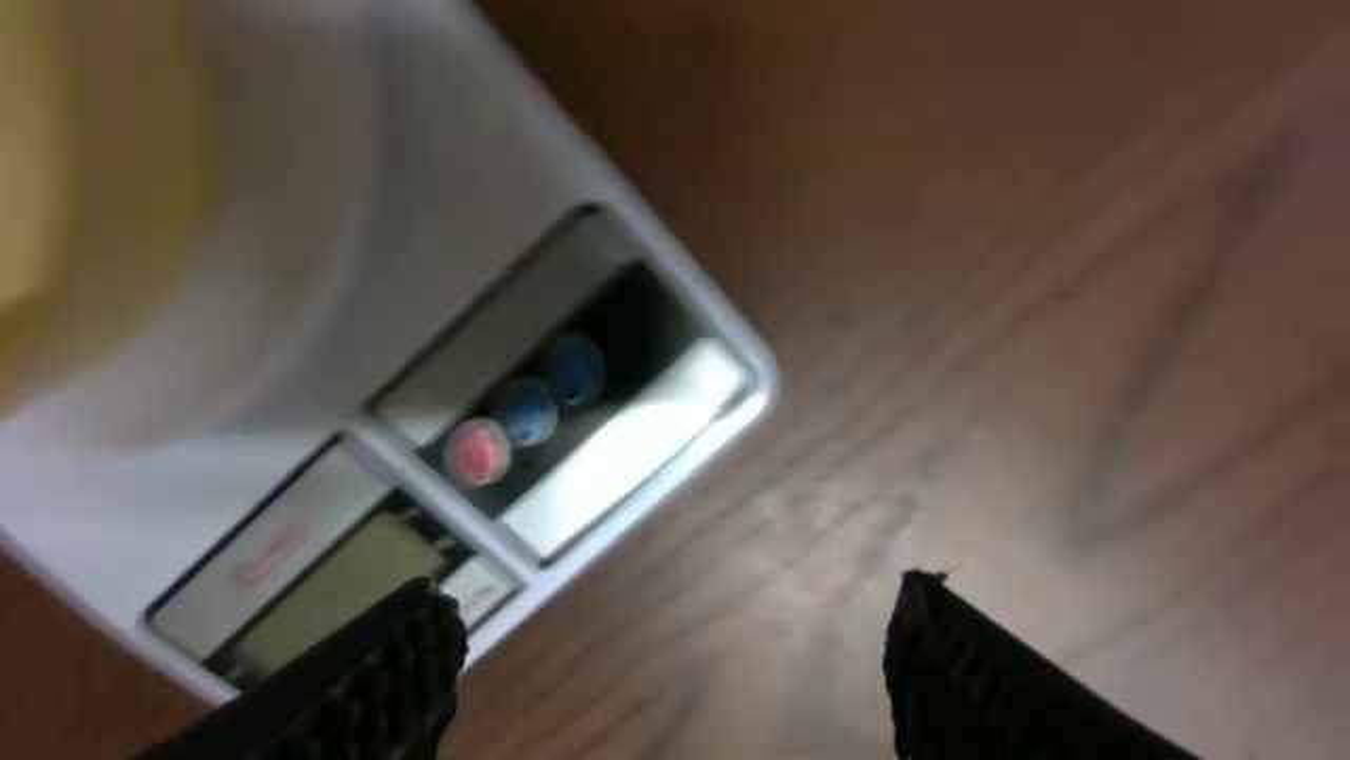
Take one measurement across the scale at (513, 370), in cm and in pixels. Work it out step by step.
Actual size ≈ 15.2 cm
Edge pixels: (49, 587), (574, 130)
Apparent size = √((574 − 49)² + (587 − 130)²) = 696 px
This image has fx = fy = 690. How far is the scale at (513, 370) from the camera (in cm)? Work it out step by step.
Depth = focal length × actual size / apparent size = 690 × 15.2 / 696 = 15.1 cm
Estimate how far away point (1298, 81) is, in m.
0.162
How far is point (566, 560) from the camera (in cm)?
16.1
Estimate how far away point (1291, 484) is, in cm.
18.2
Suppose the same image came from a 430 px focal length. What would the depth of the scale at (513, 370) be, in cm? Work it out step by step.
Depth = focal length × actual size / apparent size = 430 × 15.2 / 696 = 9.4 cm
